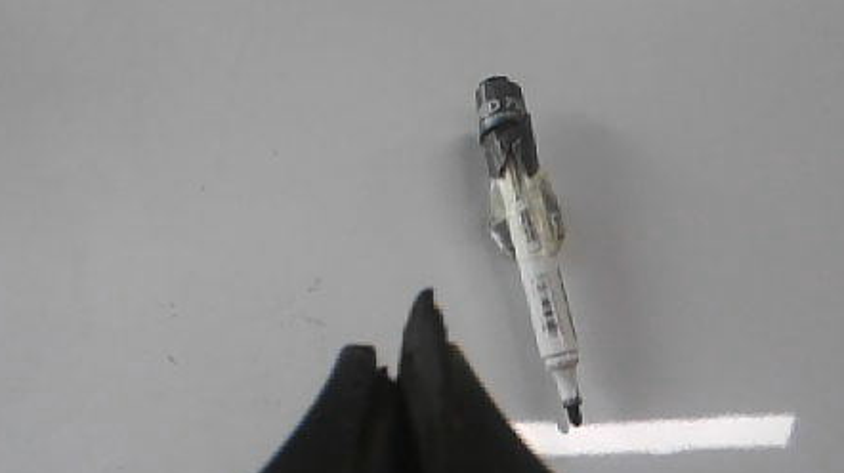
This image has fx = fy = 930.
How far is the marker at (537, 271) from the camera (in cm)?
35.6
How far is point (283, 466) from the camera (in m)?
0.089
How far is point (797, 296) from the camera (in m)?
0.379
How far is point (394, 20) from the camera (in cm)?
42.2
